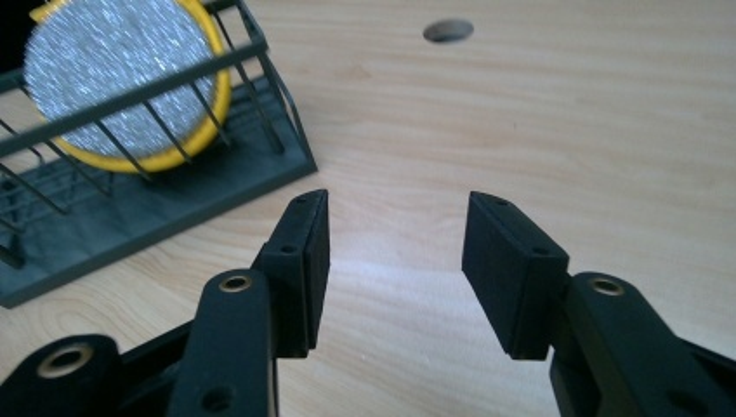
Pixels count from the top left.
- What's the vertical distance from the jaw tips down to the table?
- 97 mm
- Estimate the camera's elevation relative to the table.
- 190 mm
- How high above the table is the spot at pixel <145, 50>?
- 97 mm
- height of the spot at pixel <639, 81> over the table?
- 0 mm
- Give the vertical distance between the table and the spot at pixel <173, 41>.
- 97 mm
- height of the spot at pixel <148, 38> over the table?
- 101 mm
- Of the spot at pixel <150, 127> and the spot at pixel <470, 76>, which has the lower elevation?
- the spot at pixel <470, 76>
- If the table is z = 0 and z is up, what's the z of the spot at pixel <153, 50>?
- 96 mm
